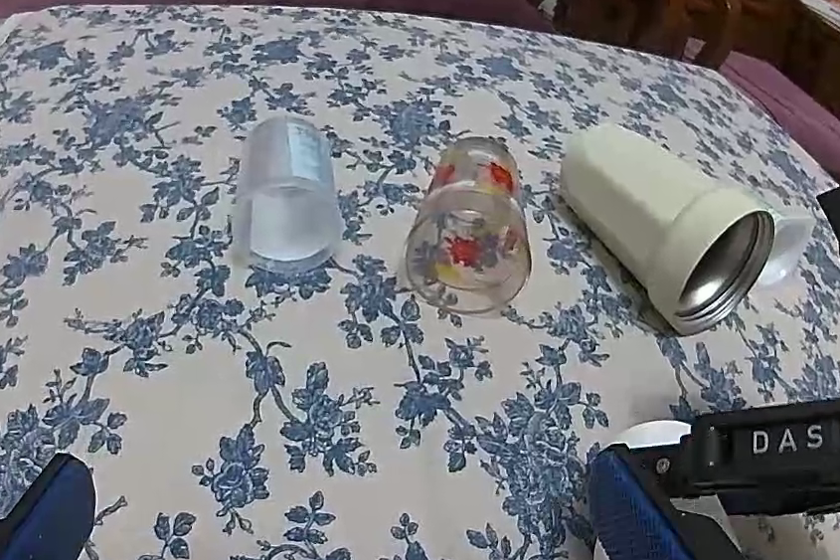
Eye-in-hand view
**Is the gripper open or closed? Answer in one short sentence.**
The gripper is open.

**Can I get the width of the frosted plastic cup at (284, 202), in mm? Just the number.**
52

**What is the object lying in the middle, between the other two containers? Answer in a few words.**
A clear cup with red flowers

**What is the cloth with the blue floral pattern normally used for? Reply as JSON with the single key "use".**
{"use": "covering a table"}

